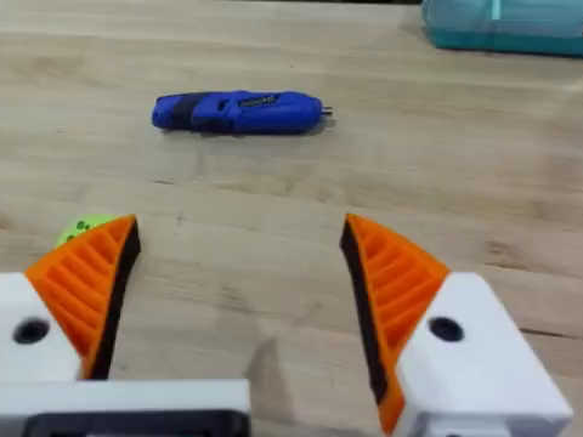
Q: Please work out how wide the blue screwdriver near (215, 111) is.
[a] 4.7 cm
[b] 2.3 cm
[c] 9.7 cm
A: [a]
